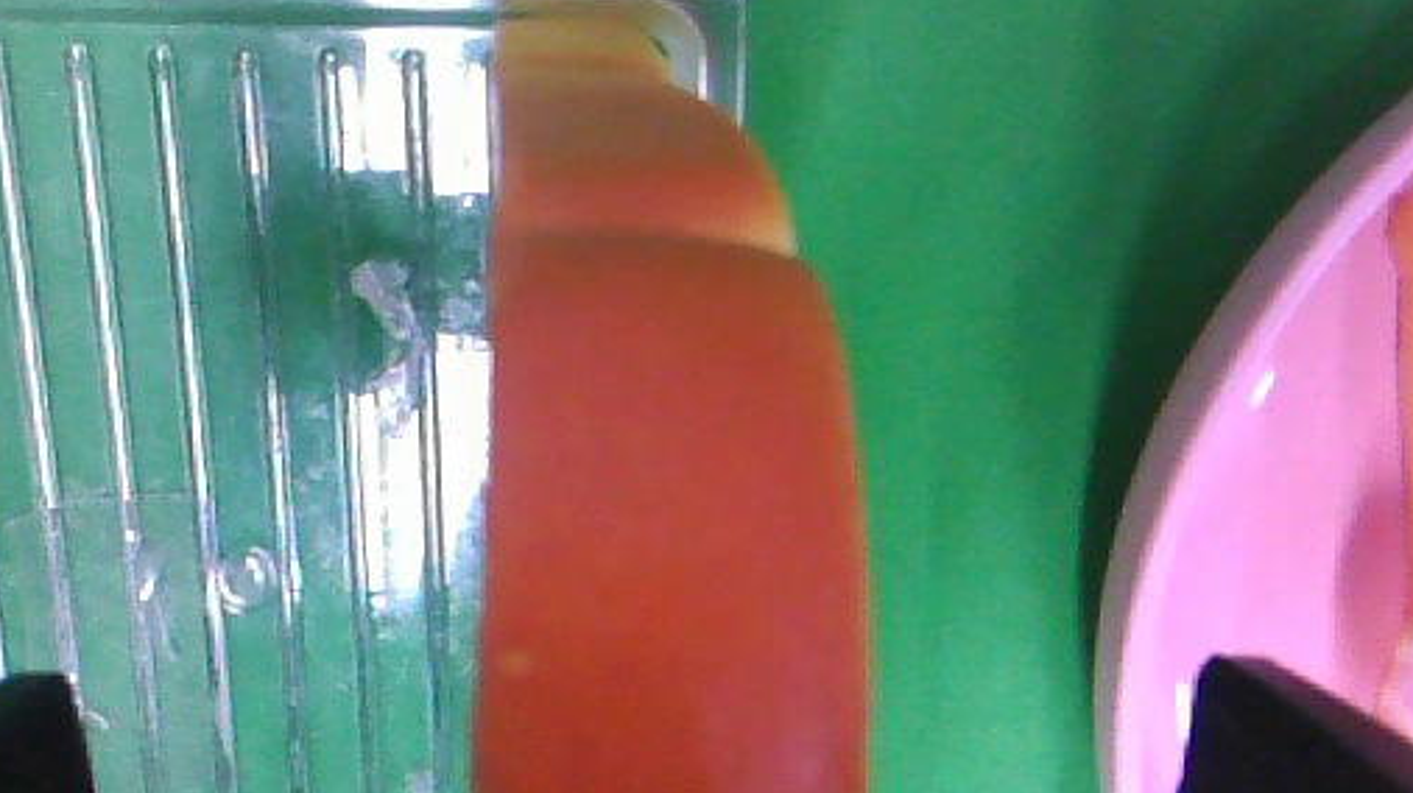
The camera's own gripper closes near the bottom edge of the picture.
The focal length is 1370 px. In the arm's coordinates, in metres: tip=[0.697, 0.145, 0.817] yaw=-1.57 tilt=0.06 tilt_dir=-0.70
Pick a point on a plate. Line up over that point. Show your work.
Plate: at (1258, 545)
Spot straight below the gripper: (602, 437)
Gap right in the image ≈ 0.095 m
Gap up in the image ≈ -0.013 m
Image right, in the arm's axes = (cos(yaw), sin(yaw)) = (cos(-1.57), sin(-1.57)) = (0.001, -1.000)
Image up, in the arm's axes = (-sin(yaw), cos(yaw)) = (1.000, 0.001)
Move = gap right * image right + gap up * image up = 0.095 * (0.001, -1.000) + (-0.013) * (1.000, 0.001) = (-0.013, -0.095) m
Goal = tip + move = (0.697, 0.145) + (-0.013, -0.095) = (0.684, 0.050) m
Distance to move = sqrt((-0.013)^2 + (-0.095)^2) = 0.096 m
Lined up before the move (within 0.02 m)? 0.096 >= 0.02, so no
